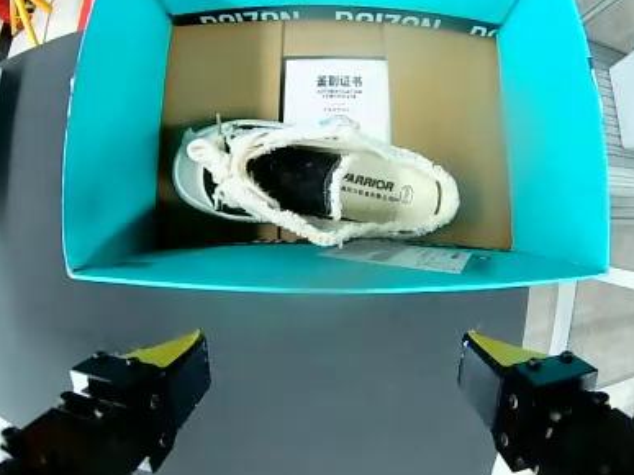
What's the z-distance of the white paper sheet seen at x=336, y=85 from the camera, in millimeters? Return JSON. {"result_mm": 336}
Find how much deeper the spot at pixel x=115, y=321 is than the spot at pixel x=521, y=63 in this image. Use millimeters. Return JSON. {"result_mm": 95}
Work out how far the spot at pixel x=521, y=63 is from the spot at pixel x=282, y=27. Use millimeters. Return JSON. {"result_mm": 262}
